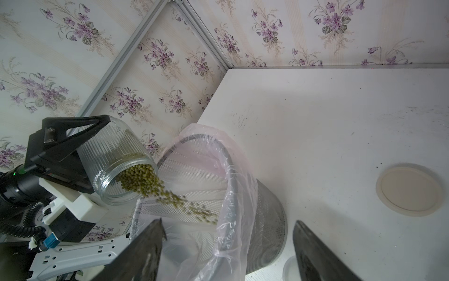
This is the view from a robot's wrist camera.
If the gripper and the lid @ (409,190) were listed in the camera's left-to-right order, would the lid come last? yes
If you traced a finger across the picture starting from its right side, would it hit the jar after the lid? yes
Suppose a hand presses on the camera-view right side of the jar and shoves it sideways; will the jar go toward the gripper or away from the gripper? away from the gripper
